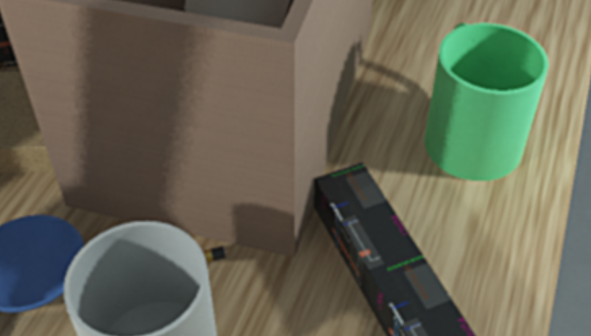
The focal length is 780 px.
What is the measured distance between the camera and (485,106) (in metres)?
0.612

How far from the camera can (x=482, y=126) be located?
62.8 centimetres

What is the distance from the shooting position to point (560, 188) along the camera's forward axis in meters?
0.673

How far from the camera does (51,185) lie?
0.677 metres

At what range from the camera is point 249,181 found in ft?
1.872

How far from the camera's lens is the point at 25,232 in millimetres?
625

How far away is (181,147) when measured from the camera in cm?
56.3

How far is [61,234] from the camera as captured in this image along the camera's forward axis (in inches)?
24.52

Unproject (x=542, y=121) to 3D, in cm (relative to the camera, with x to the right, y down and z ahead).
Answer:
(23.3, -4.4, 72.6)

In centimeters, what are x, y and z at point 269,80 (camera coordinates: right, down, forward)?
(-1.6, -5.5, 48.9)

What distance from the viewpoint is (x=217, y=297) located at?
1.977 ft
